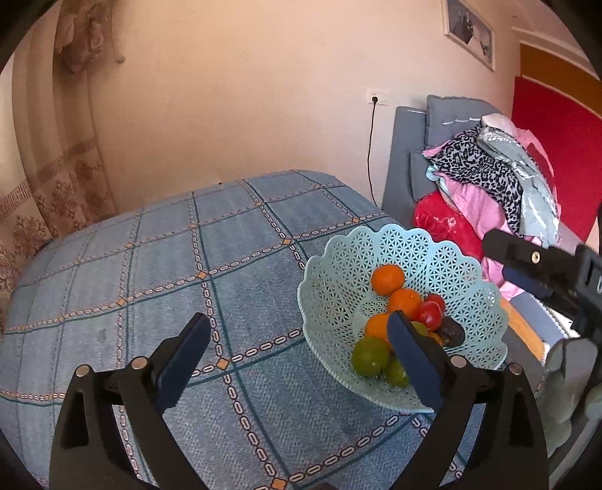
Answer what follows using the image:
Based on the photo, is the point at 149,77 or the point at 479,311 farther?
the point at 149,77

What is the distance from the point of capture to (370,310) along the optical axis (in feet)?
0.780

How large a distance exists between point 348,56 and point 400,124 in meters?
0.569

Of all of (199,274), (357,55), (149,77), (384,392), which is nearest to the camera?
(384,392)

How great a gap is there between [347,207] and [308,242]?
0.125 meters

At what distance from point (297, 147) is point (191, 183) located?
58.4 centimetres

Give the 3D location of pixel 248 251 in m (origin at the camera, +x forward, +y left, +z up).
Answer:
(0.320, 0.070, -0.004)

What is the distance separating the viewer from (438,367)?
6.3 centimetres

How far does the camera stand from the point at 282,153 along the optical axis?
3.776 ft

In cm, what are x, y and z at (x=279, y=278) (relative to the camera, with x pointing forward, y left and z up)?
(28.2, 2.3, -3.6)

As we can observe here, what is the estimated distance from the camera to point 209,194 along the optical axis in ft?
1.551

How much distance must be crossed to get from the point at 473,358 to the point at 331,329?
14.8 cm

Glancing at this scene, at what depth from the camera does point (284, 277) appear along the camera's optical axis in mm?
284

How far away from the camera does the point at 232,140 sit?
3.300 ft

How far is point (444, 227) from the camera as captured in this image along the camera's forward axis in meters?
1.142

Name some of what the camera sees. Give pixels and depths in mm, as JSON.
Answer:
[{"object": "tabletop", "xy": [151, 263], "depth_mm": 298}, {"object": "basket", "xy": [470, 339], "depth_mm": 177}]

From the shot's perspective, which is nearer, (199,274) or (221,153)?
(199,274)

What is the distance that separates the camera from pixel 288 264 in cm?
29.9
